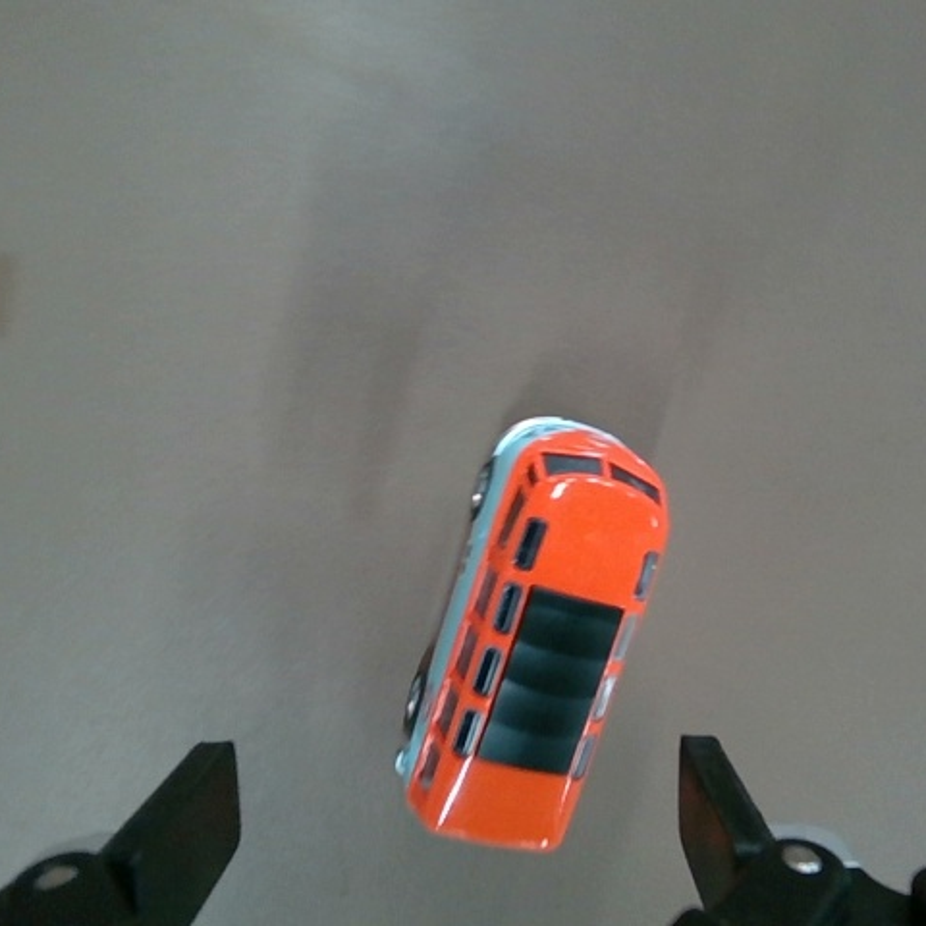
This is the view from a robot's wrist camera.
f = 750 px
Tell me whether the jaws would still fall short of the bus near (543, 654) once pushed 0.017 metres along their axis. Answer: yes
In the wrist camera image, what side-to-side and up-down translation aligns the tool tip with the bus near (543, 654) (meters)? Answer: 0.019 to the right / 0.012 up
